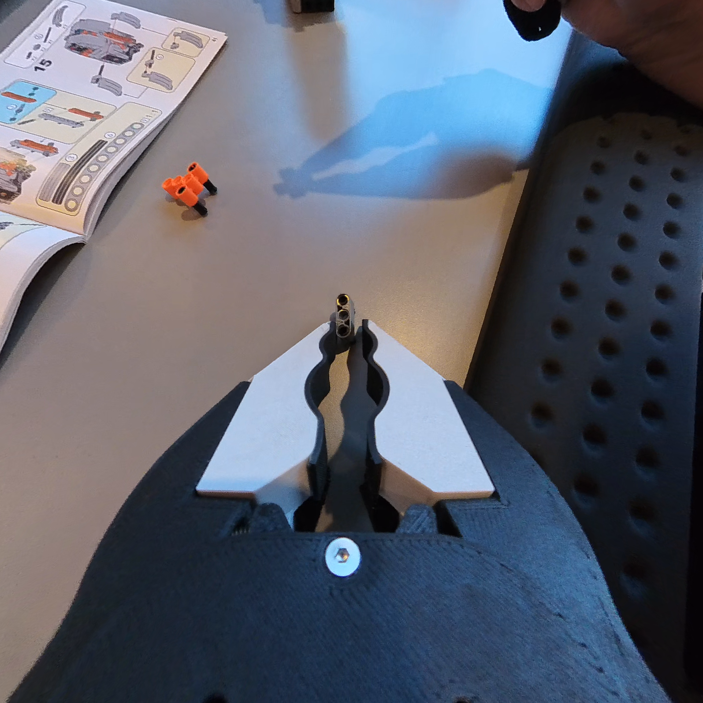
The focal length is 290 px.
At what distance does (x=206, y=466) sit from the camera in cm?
6.9

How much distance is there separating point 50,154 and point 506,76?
30.4 cm

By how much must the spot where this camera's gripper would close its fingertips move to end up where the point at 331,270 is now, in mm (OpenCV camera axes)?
(-11, -31, 13)

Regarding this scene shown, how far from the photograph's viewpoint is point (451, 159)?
194 mm

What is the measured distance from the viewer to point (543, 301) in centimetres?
14.4

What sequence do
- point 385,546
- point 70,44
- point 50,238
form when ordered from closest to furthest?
1. point 385,546
2. point 50,238
3. point 70,44

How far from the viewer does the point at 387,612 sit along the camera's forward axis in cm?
4.4

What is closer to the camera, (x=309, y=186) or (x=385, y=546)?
(x=385, y=546)

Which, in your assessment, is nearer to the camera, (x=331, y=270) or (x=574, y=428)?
(x=574, y=428)

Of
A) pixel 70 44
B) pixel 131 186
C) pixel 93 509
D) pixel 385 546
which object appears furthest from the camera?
pixel 70 44

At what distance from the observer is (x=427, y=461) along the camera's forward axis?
0.070m

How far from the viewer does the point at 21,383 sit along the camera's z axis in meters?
0.138

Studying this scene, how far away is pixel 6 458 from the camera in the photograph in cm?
12.9

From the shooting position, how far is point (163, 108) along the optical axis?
0.188m

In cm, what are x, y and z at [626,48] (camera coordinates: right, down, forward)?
(16.5, -18.2, 17.7)

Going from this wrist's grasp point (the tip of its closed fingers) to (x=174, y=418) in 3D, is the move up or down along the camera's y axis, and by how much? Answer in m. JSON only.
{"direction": "down", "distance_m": 0.046}

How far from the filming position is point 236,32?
0.217 meters

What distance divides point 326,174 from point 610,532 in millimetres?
228

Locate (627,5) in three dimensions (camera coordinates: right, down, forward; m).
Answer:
(0.142, -0.178, 0.152)

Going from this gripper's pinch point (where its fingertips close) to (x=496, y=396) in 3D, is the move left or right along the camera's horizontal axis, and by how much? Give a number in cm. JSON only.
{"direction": "right", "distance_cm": 6.5}

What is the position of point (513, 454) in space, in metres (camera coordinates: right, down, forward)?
(0.039, 0.025, 0.072)

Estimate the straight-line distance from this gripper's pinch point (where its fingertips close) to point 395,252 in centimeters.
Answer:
5.4

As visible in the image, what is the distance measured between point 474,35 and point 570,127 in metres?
0.126

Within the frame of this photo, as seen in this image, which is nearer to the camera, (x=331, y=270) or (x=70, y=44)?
(x=331, y=270)

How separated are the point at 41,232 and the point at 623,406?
29.2cm

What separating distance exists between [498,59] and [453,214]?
0.505 ft

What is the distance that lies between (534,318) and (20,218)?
0.274 metres
